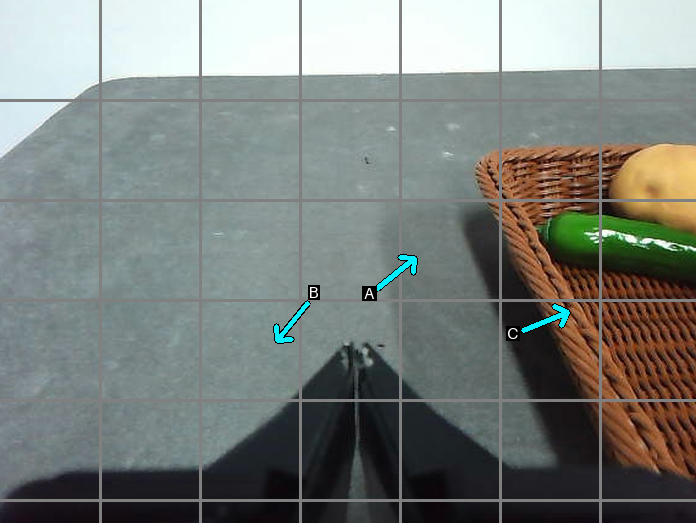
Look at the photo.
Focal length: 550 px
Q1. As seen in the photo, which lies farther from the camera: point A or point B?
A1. Point A.

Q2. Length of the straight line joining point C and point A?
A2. About 15.8 cm.

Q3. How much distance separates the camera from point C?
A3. About 23.0 cm.

